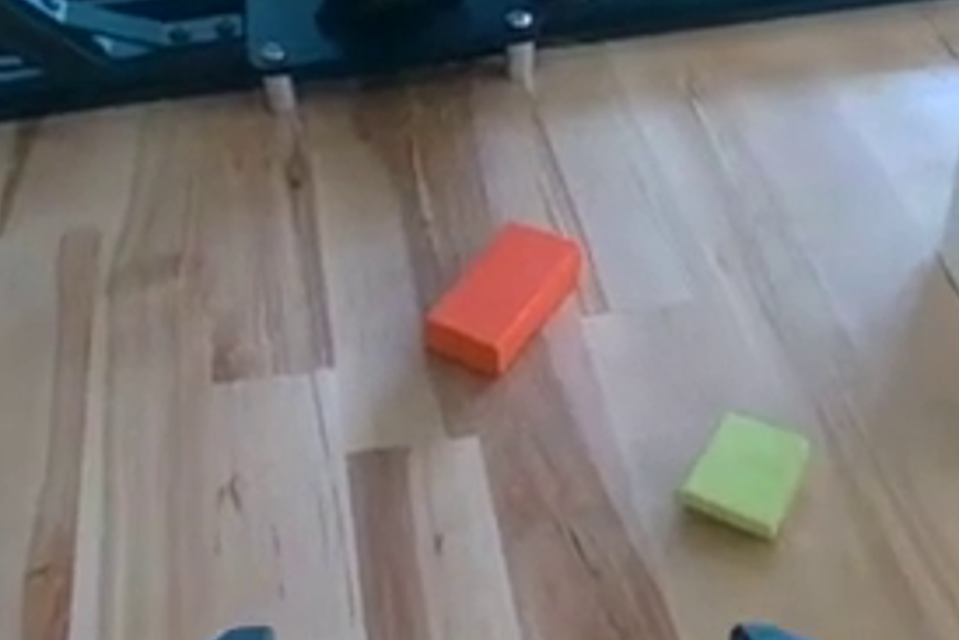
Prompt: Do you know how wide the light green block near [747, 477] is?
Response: To grasp the light green block near [747, 477], the gripper must open about 1.1 inches.

